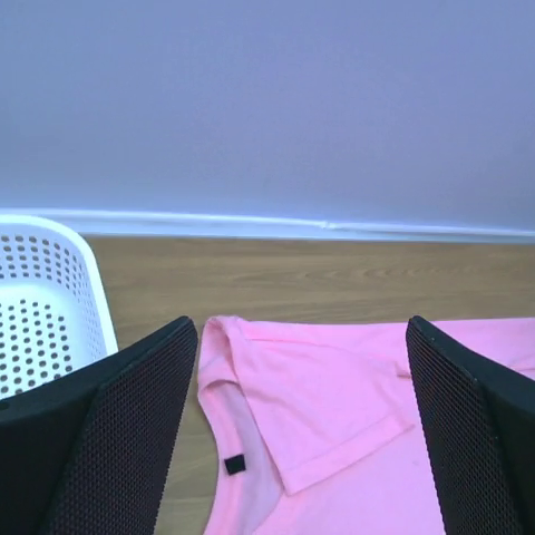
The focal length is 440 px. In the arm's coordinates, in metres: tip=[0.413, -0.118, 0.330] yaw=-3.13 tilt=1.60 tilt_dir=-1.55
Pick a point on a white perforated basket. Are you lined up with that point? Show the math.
White perforated basket: at (32, 311)
Spot straight below the gripper: (201, 520)
Error right in the picture ≈ -0.204 m
Error up in the picture ≈ 0.177 m
Picture right, in the arm's axes = (cos(yaw), sin(yaw)) = (cos(-3.13), sin(-3.13)) = (-1.000, -0.012)
Picture up, in the arm's axes = (-sin(yaw), cos(yaw)) = (0.012, -1.000)
Move = error right × picture right + error up × picture up = -0.204 × (-1.000, -0.012) + 0.177 × (0.012, -1.000) = (0.206, -0.175) m
New position = tip + move = (0.413, -0.118) + (0.206, -0.175) = (0.619, -0.293) m
Length of the move = √(0.206² + (-0.175)²) = 0.270 m
Lined up (within 0.02 m)? 0.270 ≥ 0.02, so no
